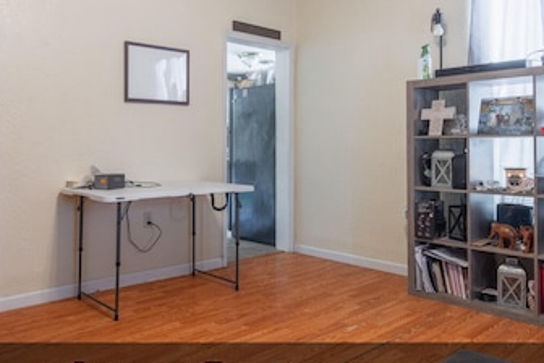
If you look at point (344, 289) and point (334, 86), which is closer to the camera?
point (344, 289)

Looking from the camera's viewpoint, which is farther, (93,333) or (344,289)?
(344,289)

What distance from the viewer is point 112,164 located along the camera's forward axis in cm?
324

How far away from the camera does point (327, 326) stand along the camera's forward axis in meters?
2.91

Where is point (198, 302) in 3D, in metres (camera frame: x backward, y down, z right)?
(-3.17, 0.76, -0.48)

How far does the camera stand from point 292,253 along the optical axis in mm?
4702

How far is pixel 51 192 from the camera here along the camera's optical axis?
9.57 ft

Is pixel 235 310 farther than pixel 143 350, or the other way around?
pixel 235 310

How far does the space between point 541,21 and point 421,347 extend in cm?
217

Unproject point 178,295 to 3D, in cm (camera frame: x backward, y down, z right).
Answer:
(-328, 75, -63)

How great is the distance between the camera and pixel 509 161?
11.6 ft

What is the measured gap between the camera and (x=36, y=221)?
9.37ft

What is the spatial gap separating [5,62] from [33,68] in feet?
0.57

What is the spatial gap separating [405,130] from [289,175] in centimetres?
115

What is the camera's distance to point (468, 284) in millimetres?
3420

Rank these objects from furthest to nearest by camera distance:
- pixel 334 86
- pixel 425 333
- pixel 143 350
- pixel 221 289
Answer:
1. pixel 334 86
2. pixel 221 289
3. pixel 425 333
4. pixel 143 350

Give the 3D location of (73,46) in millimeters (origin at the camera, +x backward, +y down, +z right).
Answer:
(-2952, -876, -1282)

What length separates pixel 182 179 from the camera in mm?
3752

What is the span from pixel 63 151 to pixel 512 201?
2.88 metres

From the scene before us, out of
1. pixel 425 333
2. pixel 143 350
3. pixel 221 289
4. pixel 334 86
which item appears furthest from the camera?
pixel 334 86

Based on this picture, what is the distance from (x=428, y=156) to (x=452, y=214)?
41 cm

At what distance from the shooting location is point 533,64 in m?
3.34

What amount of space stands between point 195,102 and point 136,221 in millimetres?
1034
